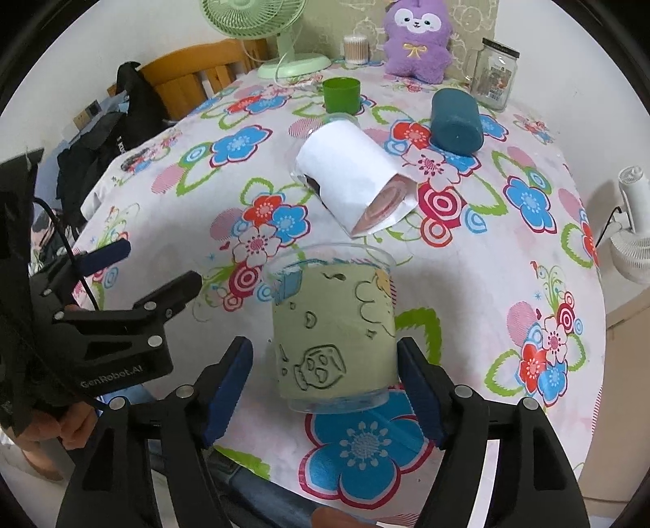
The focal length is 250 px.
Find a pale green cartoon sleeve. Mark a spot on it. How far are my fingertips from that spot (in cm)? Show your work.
Where the fingertips would meet: at (325, 345), depth ≈ 12.9 cm
Pale green cartoon sleeve: at (335, 329), depth ≈ 10.2 cm
Ahead = object depth - fingertip depth = 10.2 - 12.9 = -2.7 cm
Right of the fingertips ≈ 0.4 cm
Down from the fingertips ≈ -1.5 cm
Distance = √(ahead² + right² + down²) = √((-2.7)² + 0.4² + (-1.5)²) = 3.1 cm
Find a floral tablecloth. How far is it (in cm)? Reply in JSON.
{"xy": [508, 260], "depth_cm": 17.7}
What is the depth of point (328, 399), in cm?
9.5
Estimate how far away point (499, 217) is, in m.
0.198
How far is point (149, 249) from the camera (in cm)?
22.0
